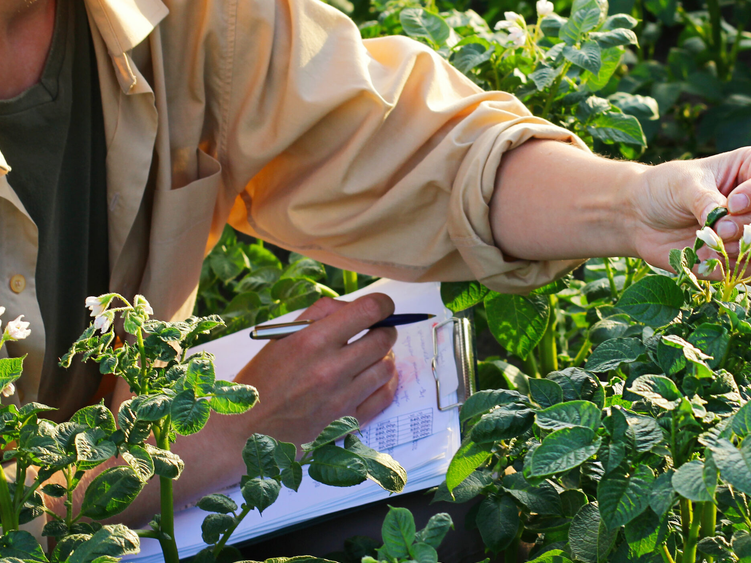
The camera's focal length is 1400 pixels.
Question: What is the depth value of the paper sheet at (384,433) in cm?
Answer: 101.7 centimetres

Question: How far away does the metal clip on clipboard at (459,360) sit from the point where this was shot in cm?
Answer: 104.6 centimetres

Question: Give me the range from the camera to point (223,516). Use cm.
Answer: 83.0 centimetres

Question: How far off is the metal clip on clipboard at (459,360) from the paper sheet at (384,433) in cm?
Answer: 8.1 centimetres

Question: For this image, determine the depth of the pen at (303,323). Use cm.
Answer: 108.5 centimetres

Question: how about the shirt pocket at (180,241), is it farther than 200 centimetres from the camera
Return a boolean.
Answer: False

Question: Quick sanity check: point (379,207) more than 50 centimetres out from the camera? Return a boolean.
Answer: True

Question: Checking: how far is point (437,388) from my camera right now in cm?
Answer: 103.1 centimetres

